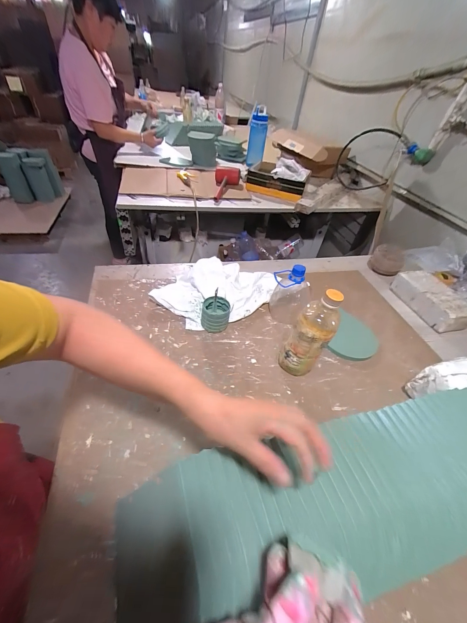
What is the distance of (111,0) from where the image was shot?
61.56 inches

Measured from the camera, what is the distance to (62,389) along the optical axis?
1354 millimetres

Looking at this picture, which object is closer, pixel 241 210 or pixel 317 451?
pixel 317 451

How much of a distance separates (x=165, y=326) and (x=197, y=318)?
8.2 centimetres

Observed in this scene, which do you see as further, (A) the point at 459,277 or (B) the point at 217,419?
(A) the point at 459,277

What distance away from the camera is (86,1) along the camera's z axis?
1.515 meters

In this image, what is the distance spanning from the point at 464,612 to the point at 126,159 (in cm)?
211.5

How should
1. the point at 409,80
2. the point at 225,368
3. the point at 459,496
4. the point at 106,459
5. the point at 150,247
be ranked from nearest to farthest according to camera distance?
the point at 459,496
the point at 106,459
the point at 225,368
the point at 409,80
the point at 150,247

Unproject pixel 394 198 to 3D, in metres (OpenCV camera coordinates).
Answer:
(0.826, -0.572, 1.413)

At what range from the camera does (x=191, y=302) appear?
25.64 inches

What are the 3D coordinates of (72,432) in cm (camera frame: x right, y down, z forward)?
(-27.2, 20.6, 40.0)

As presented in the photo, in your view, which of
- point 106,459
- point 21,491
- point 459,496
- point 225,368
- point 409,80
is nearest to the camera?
point 21,491

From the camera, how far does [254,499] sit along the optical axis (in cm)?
27.1

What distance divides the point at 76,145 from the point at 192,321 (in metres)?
2.148

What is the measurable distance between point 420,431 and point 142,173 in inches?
72.50

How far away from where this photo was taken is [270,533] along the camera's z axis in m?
0.250

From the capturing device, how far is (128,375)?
29.1 cm

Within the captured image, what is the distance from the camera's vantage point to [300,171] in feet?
4.383

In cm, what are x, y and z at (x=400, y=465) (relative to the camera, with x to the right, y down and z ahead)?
(21.5, 20.0, 32.4)

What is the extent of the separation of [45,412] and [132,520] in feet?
4.360

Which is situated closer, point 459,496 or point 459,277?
point 459,496

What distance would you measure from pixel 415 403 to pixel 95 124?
2.246 m

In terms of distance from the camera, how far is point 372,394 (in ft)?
1.748
